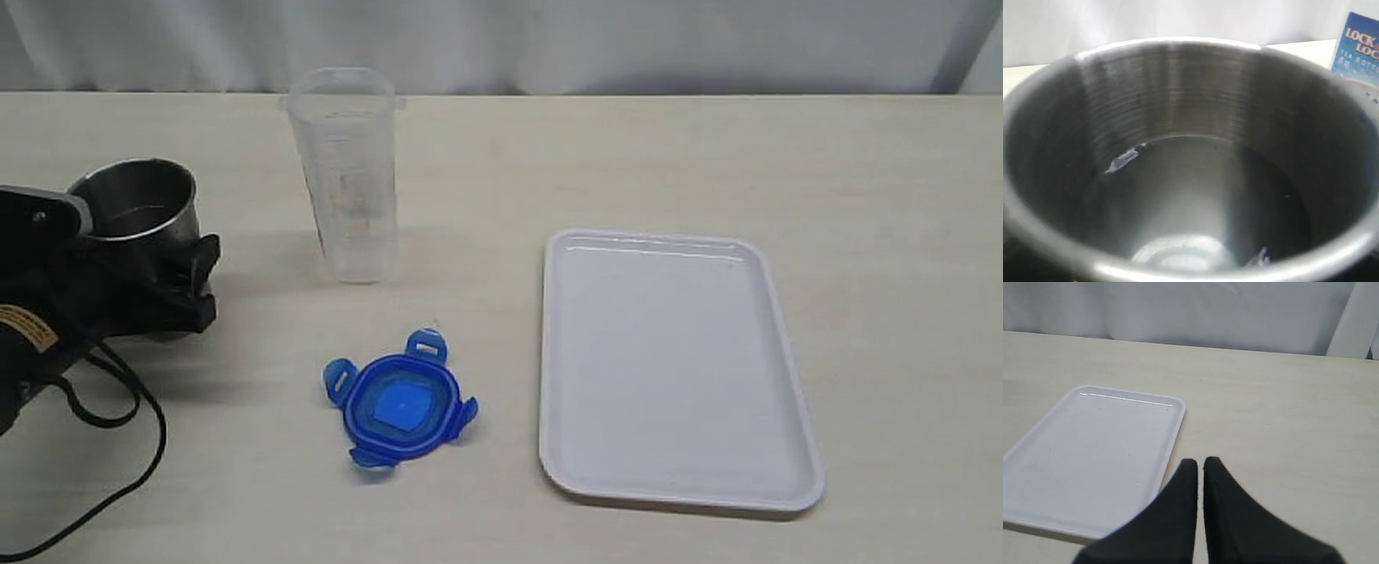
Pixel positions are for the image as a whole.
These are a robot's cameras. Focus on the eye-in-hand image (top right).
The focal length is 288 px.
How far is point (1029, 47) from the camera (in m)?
0.352
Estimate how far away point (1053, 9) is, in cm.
33.4
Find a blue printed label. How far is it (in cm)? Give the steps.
Pixel: (1358, 49)
Edge pixels: (1354, 78), (1372, 19)
Apparent span = √((1372 − 1354)² + (78 − 19)²) = 62 px
Physical span ≈ 3.2 cm
Distance from the camera = focal length × physical span ÷ apparent span = 288 × 3.2 ÷ 62 = 14.9 cm
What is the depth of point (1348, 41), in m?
0.164
